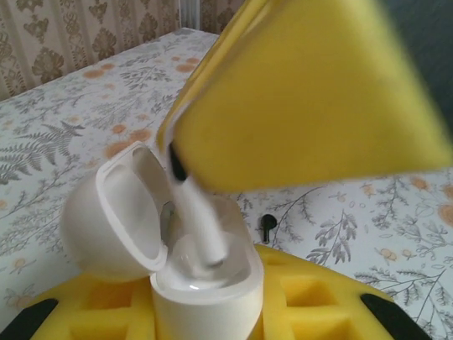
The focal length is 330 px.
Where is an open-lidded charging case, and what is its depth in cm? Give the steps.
Pixel: (124, 234)
Endpoints: (87, 177), (258, 317)
Size in pixels = sqrt((258 - 87)^2 + (317 - 177)^2) = 221 px
Actual size: about 3.8 cm
Distance = focal length * actual size / size in pixels = 330 * 3.8 / 221 = 5.7 cm
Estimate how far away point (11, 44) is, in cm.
54.8
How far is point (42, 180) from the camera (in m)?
0.393
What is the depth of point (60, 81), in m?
0.616
